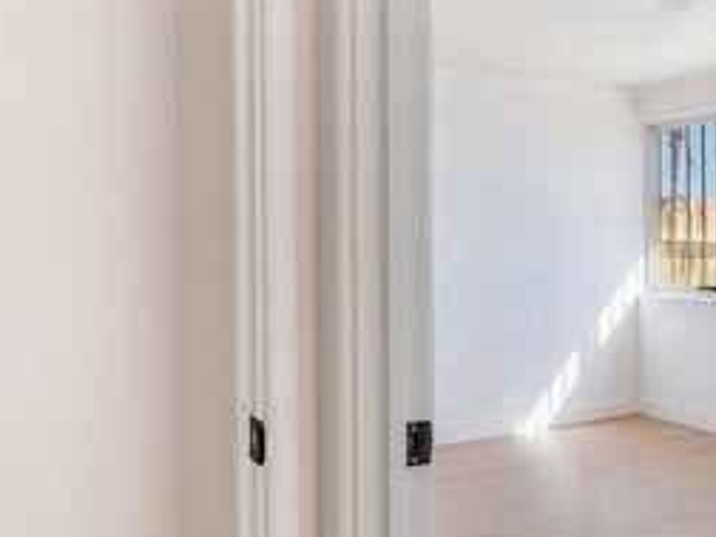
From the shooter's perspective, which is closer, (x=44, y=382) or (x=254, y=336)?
(x=254, y=336)

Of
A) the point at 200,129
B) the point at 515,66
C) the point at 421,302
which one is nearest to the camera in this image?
the point at 421,302

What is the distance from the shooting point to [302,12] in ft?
3.44

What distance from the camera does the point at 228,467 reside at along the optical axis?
1.35 metres

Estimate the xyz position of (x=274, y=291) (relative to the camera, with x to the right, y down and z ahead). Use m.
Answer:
(-0.11, 0.03, 1.06)

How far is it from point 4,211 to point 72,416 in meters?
0.44

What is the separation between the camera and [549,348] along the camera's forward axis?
4.95 meters

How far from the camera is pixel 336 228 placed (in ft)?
3.31

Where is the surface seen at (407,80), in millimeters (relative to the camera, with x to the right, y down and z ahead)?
(65, -248, 1003)

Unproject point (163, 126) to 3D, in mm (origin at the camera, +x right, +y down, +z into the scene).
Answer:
(-413, -306, 1637)

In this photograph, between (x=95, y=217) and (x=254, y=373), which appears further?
(x=95, y=217)

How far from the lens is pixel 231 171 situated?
1260 mm

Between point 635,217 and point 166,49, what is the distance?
4.31 meters

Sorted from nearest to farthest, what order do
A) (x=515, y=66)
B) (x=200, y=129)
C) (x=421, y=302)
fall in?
(x=421, y=302)
(x=200, y=129)
(x=515, y=66)

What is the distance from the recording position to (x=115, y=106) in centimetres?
160

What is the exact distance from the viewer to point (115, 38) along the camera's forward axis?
1.59 meters

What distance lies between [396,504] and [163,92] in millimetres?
1026

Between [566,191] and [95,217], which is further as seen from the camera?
[566,191]

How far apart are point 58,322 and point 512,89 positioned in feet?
12.2

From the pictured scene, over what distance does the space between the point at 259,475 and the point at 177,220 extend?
2.33ft

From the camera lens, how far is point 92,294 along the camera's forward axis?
1.61m

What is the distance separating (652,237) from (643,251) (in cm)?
11

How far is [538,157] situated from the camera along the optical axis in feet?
15.9
